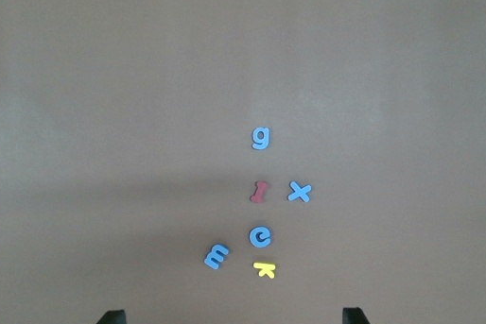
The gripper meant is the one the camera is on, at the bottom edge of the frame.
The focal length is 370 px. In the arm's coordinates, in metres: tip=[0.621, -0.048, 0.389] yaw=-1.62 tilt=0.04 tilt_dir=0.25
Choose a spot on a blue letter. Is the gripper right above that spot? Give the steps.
Blue letter: at (218, 250)
Where the gripper would land: (253, 201)
Gap right in the image: about -0.054 m
Gap up in the image: about -0.076 m
Image right, in the arm's axes = (cos(yaw), sin(yaw)) = (cos(-1.62), sin(-1.62)) = (-0.049, -0.999)
Image up, in the arm's axes = (-sin(yaw), cos(yaw)) = (0.999, -0.049)
Move = gap right * image right + gap up * image up = -0.054 * (-0.049, -0.999) + (-0.076) * (0.999, -0.049) = (-0.073, 0.058) m
Target = tip + move = (0.621, -0.048) + (-0.073, 0.058) = (0.548, 0.010) m
Length of the move = sqrt((-0.073)^2 + 0.058^2) = 0.093 m
Lined up (within 0.02 m)? 0.093 >= 0.02, so no
